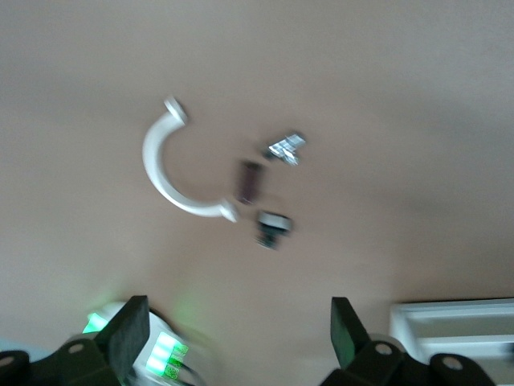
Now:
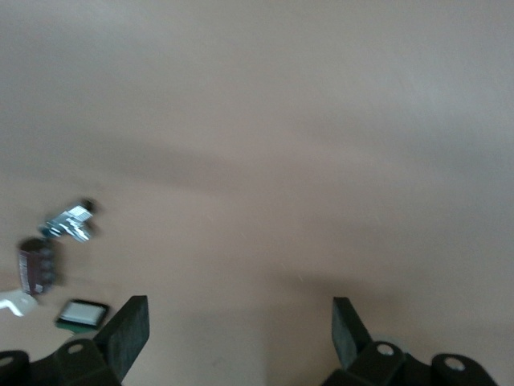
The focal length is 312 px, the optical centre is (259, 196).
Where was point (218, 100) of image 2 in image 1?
[419, 56]
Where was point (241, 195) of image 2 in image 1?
[417, 132]
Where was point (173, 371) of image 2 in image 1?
[326, 273]
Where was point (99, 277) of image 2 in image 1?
[289, 194]
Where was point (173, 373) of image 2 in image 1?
[324, 274]
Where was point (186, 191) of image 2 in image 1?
[375, 127]
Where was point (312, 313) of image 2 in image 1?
[449, 229]
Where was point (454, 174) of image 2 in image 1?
out of view
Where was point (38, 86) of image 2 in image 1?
[283, 43]
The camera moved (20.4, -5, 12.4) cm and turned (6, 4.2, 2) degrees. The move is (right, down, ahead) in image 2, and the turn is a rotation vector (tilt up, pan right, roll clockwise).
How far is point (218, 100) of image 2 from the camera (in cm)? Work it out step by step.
In image 1: (419, 56)
Lens distortion: small
With the camera's turn undone = (419, 56) rotated by (-6, -4.2, -2) degrees = (381, 93)
Shift in x = 381 - 218 = 163 px
Pixels from centre = 381 - 259 = 122 px
Depth = (focal length * move right - pixels from centre * move ahead) / shift = (312 * 20.4 - 122 * 12.4) / 163 = (6364.8 - 1512.8) / 163 = 4852 / 163 = 29.8 cm
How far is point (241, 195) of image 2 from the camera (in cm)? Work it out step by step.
In image 1: (417, 132)
Lens distortion: small
With the camera's turn undone = (417, 132) rotated by (-6, -4.2, -2) degrees = (385, 162)
Shift in x = 385 - 241 = 144 px
Pixels from centre = 385 - 259 = 126 px
Depth = (focal length * move right - pixels from centre * move ahead) / shift = (312 * 20.4 - 126 * 12.4) / 144 = (6364.8 - 1562.4) / 144 = 4802.4 / 144 = 33.3 cm
